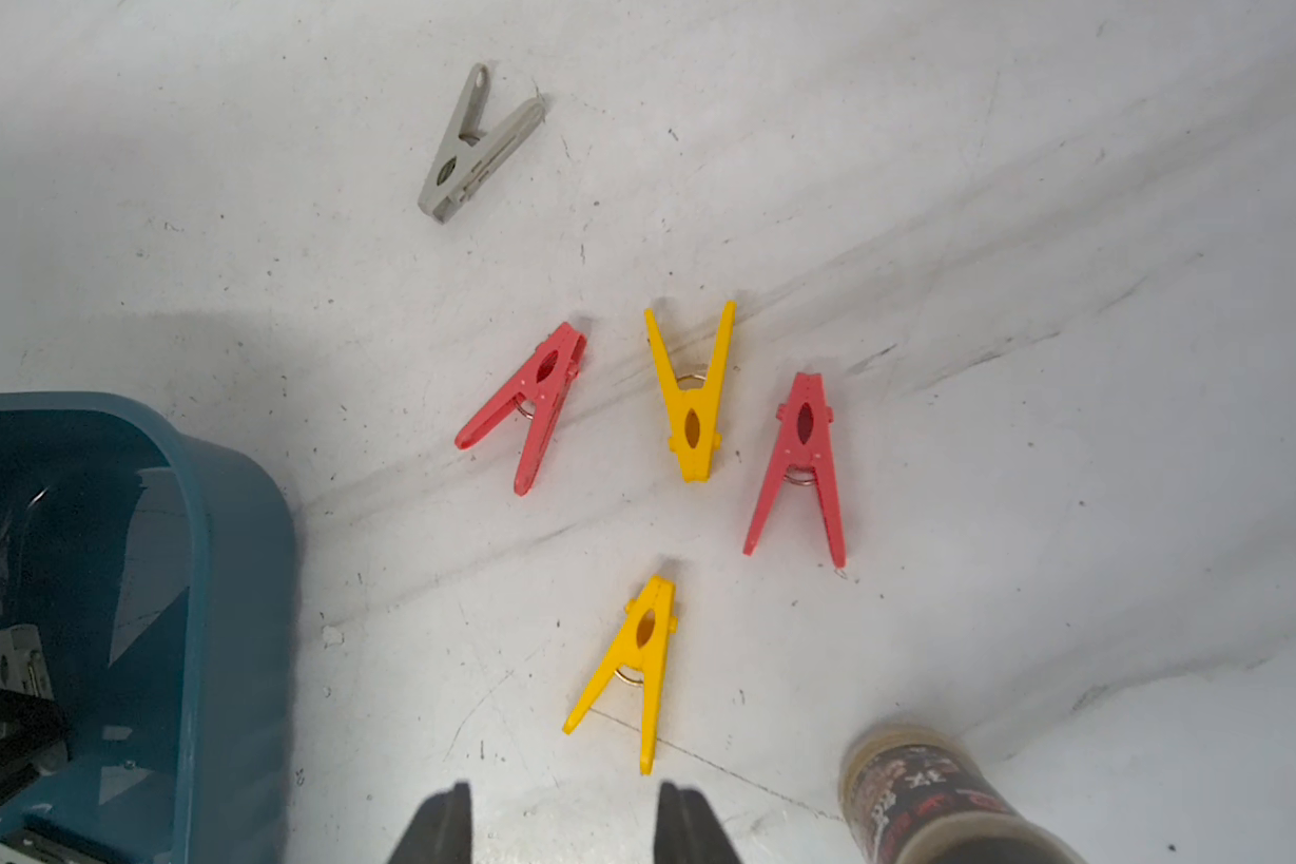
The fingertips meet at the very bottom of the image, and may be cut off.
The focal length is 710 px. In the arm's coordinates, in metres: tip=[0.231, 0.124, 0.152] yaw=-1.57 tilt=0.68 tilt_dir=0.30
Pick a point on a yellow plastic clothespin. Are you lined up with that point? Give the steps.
Yellow plastic clothespin: at (635, 659)
Spot straight below the gripper: (672, 678)
Error right in the image ~ -0.010 m
Error up in the image ~ 0.007 m
Image right, in the arm's axes = (cos(yaw), sin(yaw)) = (cos(-1.57), sin(-1.57)) = (0.001, -1.000)
Image up, in the arm's axes = (-sin(yaw), cos(yaw)) = (1.000, 0.001)
Move = error right * image right + error up * image up = -0.010 * (0.001, -1.000) + 0.007 * (1.000, 0.001) = (0.007, 0.010) m
Goal = tip + move = (0.231, 0.124) + (0.007, 0.010) = (0.238, 0.134) m
Length of the move = sqrt(0.007**2 + 0.010**2) = 0.012 m
Lined up (within 0.02 m)? 0.012 < 0.02, so yes
